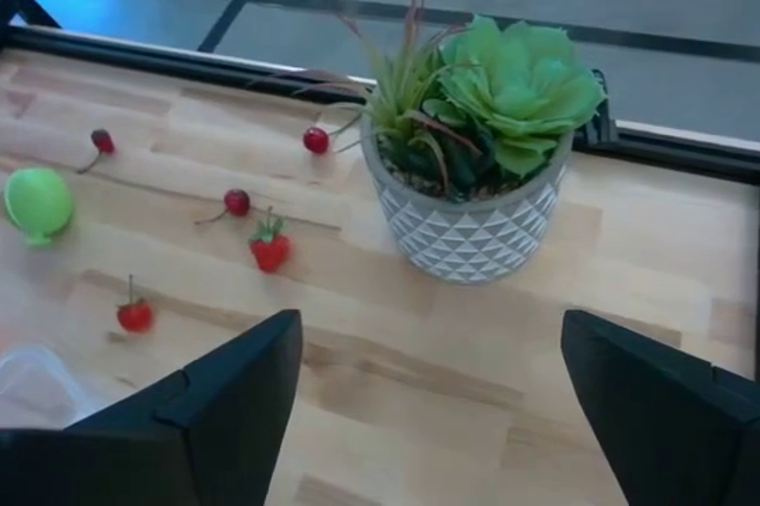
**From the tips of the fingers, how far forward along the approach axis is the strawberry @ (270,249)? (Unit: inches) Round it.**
For the fingertips to be even with the strawberry @ (270,249), the arm must advance 10in.

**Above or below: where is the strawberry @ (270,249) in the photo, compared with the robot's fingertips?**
The strawberry @ (270,249) appears above the robot's fingertips in the photo.

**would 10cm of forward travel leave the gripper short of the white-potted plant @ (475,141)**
Yes.

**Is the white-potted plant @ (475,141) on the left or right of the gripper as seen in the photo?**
Relative to the gripper, the white-potted plant @ (475,141) is on the right.

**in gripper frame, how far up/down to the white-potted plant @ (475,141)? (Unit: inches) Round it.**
The gripper's vertical error to the white-potted plant @ (475,141), expressed in its own frame, is 1in up.

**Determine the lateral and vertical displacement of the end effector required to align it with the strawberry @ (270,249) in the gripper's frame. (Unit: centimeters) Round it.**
In gripper coordinates, pointing the fingers straight at the strawberry @ (270,249) calls for a shift of 12cm left and 8cm down.

